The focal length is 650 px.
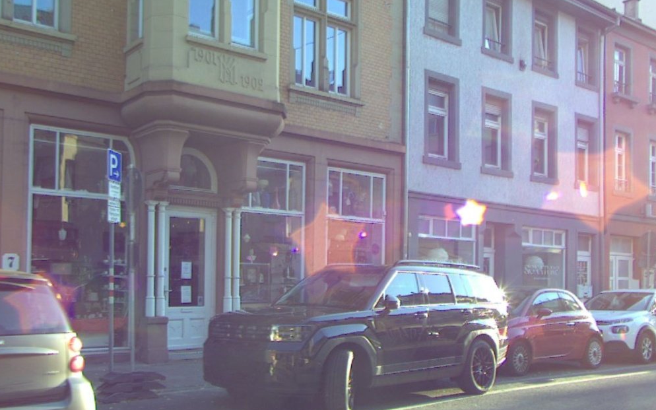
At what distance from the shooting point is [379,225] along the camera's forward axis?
623 inches

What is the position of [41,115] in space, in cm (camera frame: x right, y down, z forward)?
(-468, -143, 1021)

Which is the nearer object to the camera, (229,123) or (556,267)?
(229,123)

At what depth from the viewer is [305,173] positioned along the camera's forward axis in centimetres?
1418

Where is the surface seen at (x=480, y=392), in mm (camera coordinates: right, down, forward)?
(2008, 2417, 8968)

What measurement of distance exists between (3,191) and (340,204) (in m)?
8.53

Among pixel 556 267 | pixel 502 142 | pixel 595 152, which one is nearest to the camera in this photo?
pixel 502 142

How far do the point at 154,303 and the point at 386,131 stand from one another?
7314mm

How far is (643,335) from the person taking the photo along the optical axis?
14413 millimetres

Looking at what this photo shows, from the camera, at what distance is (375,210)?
15.9 m

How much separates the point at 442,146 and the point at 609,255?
30.3 feet

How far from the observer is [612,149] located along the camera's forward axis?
78.9 ft

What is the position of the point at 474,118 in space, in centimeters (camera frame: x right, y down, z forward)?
(376, -216, 1827)

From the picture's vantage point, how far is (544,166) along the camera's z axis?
68.3ft

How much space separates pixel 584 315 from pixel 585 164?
33.8 ft

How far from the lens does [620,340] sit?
13976 mm

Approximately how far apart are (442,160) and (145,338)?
368 inches

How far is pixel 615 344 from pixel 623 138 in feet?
39.1

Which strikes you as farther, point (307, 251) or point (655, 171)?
point (655, 171)

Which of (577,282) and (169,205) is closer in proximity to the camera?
(169,205)

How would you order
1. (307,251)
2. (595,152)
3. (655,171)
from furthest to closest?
(655,171) → (595,152) → (307,251)

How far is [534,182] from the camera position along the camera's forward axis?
20.2 meters

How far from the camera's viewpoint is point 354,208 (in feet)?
54.6
